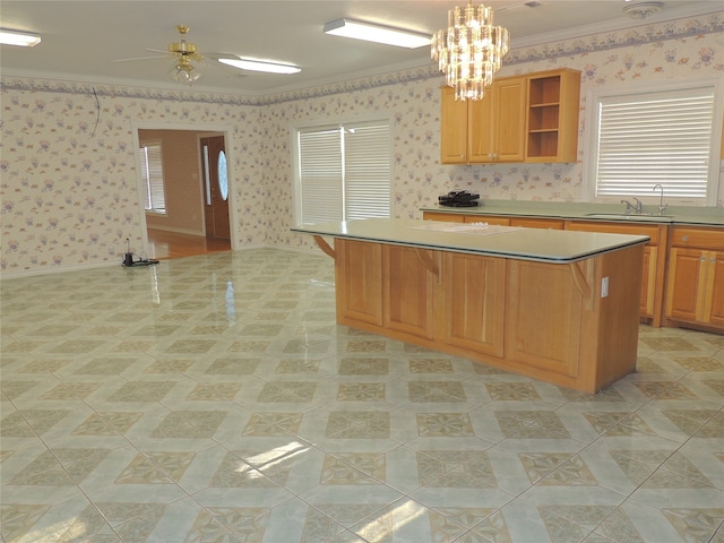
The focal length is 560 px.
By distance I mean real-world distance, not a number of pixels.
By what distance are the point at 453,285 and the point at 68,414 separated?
254 cm

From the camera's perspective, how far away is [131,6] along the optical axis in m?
4.40

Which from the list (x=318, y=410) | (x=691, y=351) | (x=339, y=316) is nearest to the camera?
(x=318, y=410)

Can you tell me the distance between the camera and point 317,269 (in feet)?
24.6

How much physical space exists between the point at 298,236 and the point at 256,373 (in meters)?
5.42

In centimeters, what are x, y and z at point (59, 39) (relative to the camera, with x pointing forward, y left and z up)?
(542, 293, 225)

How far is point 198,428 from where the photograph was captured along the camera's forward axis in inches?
117

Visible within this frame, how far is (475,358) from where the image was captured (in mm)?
3898

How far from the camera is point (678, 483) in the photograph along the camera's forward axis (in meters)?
2.37

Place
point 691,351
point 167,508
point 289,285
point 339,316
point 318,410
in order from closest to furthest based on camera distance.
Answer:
point 167,508
point 318,410
point 691,351
point 339,316
point 289,285

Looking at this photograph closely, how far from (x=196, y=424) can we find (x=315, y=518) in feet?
3.61

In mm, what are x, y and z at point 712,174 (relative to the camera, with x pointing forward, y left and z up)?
(4773, -2981, 824)

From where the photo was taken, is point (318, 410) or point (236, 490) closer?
point (236, 490)

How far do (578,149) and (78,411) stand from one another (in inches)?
191

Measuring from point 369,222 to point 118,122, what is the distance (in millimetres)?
4874

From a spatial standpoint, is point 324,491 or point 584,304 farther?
point 584,304

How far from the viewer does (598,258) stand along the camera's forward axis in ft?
10.3

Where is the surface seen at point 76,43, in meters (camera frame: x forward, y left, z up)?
(5.63, 2.87, 2.29)

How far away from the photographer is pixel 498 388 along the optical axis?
135 inches

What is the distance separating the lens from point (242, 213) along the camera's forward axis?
930 centimetres

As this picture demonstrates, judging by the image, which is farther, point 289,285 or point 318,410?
point 289,285

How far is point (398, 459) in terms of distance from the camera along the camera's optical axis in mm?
2605

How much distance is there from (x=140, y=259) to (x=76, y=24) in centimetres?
392
